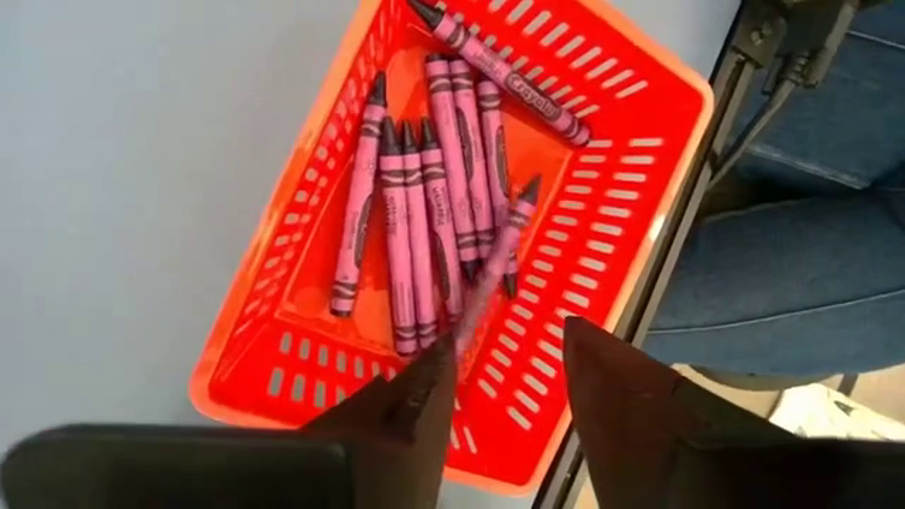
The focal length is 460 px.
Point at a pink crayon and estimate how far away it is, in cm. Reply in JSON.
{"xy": [390, 154], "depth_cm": 16.8}
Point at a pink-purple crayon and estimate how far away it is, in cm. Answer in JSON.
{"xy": [375, 110], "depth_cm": 16.2}
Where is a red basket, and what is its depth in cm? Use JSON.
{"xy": [290, 358], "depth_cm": 15.4}
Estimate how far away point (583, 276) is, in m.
0.168
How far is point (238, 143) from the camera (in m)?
0.162
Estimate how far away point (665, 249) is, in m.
0.231
